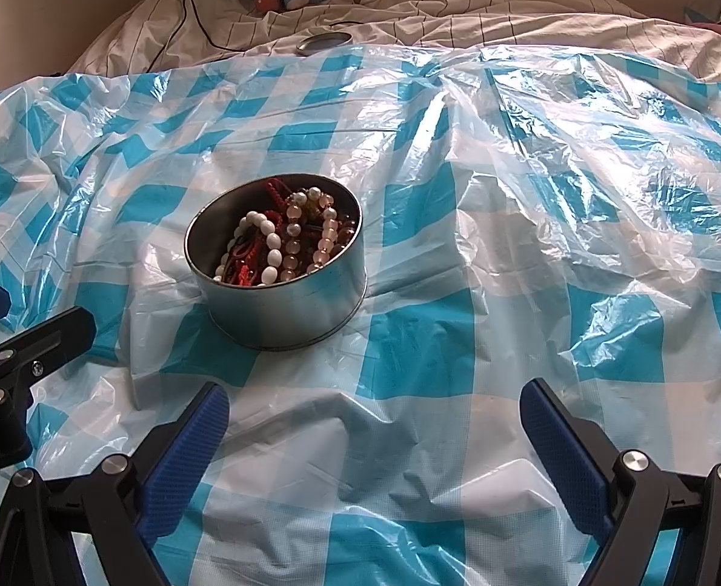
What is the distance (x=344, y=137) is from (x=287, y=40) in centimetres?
45.5

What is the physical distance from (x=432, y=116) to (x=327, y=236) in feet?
0.638

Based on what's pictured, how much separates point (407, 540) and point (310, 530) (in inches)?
1.58

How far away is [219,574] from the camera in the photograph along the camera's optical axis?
0.117 m

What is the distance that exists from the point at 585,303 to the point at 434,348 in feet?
0.267

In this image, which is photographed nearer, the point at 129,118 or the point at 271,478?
the point at 271,478

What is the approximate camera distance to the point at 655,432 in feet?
0.396

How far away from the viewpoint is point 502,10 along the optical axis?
57.7 centimetres

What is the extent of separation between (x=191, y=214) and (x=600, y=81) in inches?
19.18

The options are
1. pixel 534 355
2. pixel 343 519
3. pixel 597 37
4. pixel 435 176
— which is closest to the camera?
pixel 343 519

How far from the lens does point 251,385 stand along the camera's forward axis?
0.173 meters

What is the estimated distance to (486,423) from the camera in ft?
0.478

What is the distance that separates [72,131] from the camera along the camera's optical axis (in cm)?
36.3

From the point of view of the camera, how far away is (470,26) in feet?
1.680

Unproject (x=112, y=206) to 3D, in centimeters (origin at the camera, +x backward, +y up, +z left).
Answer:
(-27.9, 7.6, 22.6)

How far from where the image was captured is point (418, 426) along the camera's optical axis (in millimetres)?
151

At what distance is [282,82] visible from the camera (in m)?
0.447

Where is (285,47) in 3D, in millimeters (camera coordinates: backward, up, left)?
(-578, 457, 144)

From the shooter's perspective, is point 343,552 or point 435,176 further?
point 435,176

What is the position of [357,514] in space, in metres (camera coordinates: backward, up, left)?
(-0.136, -0.092, 0.002)

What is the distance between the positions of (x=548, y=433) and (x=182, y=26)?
892 millimetres

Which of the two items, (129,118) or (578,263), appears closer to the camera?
(578,263)

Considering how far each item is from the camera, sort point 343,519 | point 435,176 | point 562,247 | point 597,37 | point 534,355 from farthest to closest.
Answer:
point 597,37, point 435,176, point 562,247, point 534,355, point 343,519
